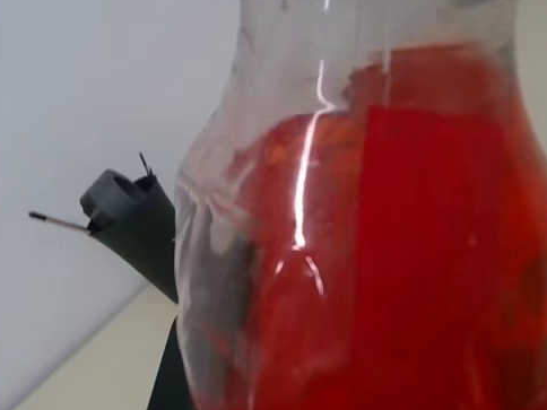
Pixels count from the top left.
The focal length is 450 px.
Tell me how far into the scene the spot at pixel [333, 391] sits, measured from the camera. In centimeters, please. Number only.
6.7
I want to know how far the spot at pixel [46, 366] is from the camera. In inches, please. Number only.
20.7
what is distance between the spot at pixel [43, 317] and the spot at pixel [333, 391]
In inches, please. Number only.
20.9
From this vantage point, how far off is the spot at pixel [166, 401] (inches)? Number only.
2.7
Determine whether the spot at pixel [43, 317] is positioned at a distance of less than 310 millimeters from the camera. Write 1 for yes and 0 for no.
0
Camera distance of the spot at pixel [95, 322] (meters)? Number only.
0.541
